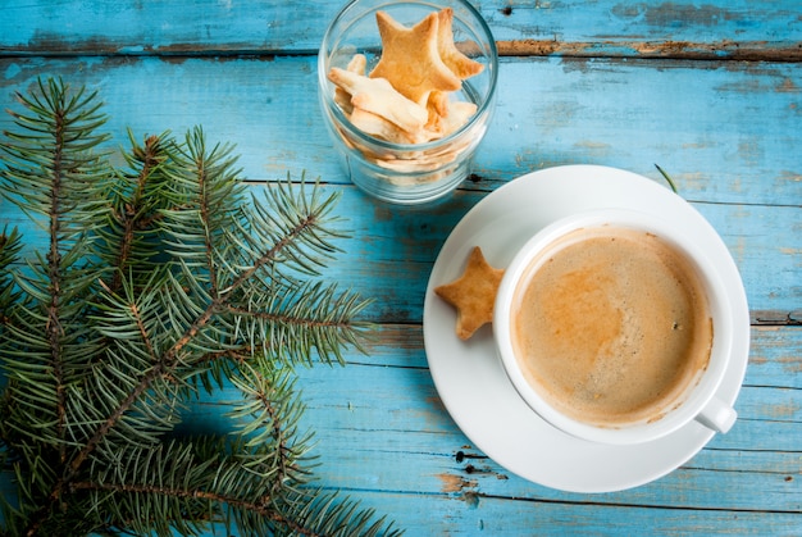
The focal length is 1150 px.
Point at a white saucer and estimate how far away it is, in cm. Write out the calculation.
Pixel: (484, 371)
Edge pixels: (554, 486), (564, 168)
Size in the image = sqrt((564 - 554)^2 + (486 - 168)^2) = 318 px
Actual size ≈ 15.2 cm
Distance = focal length * actual size / size in the image = 1150 * 15.2 / 318 = 55.0 cm
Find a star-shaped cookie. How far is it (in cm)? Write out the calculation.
Pixel: (413, 58)
Edge pixels: (382, 12), (433, 90)
Size in the image = sqrt((433 - 382)^2 + (90 - 12)^2) = 93 px
Actual size ≈ 4.1 cm
Distance = focal length * actual size / size in the image = 1150 * 4.1 / 93 = 50.7 cm
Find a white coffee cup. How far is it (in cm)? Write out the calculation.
Pixel: (675, 406)
Edge pixels: (519, 250), (732, 424)
Size in the image = sqrt((732 - 519)^2 + (424 - 250)^2) = 275 px
Actual size ≈ 12.0 cm
Distance = focal length * actual size / size in the image = 1150 * 12.0 / 275 = 50.2 cm
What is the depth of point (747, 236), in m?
0.589
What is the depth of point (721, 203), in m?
0.590
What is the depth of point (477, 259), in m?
0.536
